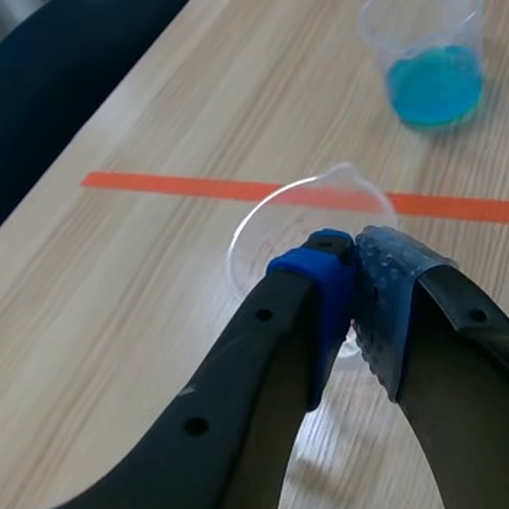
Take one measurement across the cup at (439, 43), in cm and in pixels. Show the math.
True size ≈ 7.5 cm
Edge pixels: (382, 68), (481, 26)
Size in the image = sqrt((481 - 382)^2 + (68 - 26)^2) = 108 px
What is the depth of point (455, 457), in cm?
9.4
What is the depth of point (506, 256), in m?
0.35
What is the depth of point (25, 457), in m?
0.38
